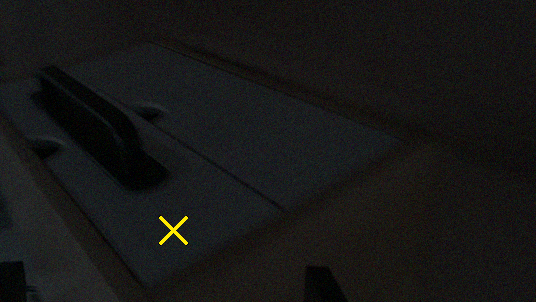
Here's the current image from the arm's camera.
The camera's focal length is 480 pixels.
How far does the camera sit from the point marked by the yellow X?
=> 22.7 cm
